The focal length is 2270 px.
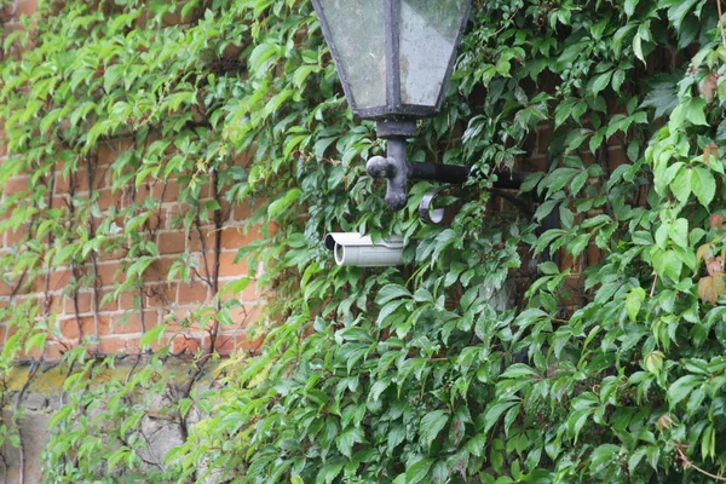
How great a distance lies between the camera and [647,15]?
553 cm

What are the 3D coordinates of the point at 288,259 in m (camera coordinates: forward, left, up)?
(7.11, 0.23, -0.05)

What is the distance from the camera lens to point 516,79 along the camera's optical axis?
20.2ft

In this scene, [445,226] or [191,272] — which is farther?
[191,272]

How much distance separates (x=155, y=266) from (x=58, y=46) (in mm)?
1045

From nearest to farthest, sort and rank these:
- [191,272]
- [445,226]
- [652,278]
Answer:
[652,278] < [445,226] < [191,272]

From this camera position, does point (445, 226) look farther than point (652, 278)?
Yes

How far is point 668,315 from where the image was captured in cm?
511

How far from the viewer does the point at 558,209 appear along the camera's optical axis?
6012mm

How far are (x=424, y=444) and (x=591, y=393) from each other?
81 cm

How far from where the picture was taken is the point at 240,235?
7887mm

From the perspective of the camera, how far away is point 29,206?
9102 mm

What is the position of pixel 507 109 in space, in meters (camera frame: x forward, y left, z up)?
(6.11, -0.39, 0.36)

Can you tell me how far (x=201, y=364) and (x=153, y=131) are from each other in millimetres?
978

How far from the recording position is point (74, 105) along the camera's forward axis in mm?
8586

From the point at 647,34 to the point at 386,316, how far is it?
1.32 metres

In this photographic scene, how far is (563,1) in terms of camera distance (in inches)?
232

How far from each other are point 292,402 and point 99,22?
253cm

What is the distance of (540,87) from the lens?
6344 mm

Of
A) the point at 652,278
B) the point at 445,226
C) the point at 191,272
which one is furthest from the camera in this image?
the point at 191,272

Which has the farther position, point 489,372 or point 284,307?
point 284,307

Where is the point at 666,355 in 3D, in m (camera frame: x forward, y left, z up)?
(5.24, -0.70, -0.26)

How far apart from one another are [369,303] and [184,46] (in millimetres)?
1432
